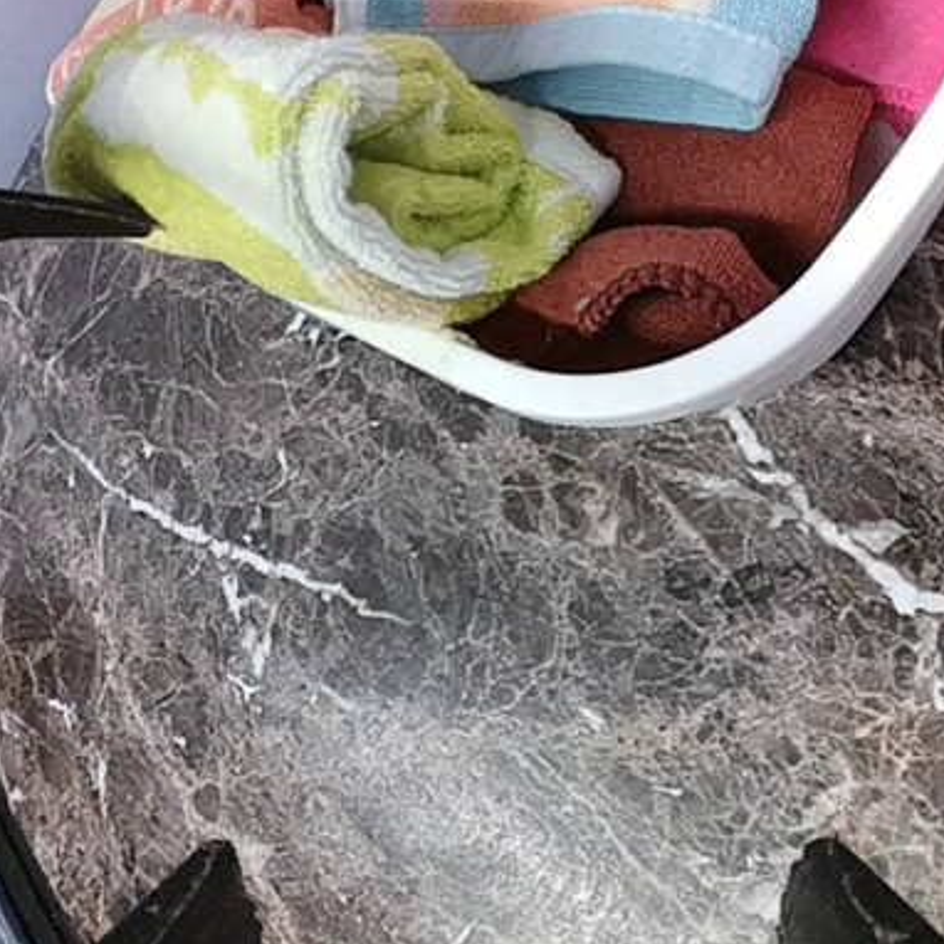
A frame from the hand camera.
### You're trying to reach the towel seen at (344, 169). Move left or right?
left

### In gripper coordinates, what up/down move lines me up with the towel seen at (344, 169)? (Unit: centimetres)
up by 7.4cm

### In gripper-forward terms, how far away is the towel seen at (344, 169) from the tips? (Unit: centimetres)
7.6cm

